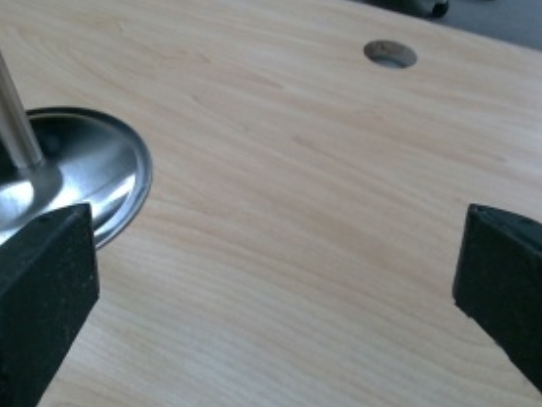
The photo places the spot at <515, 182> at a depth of 30.5 centimetres.
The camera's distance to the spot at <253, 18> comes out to 42.7 centimetres.
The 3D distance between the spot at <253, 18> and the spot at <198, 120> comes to 16.9 centimetres.
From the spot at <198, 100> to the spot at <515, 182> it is 23.7 centimetres.
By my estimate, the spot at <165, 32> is 39.7 centimetres from the camera.
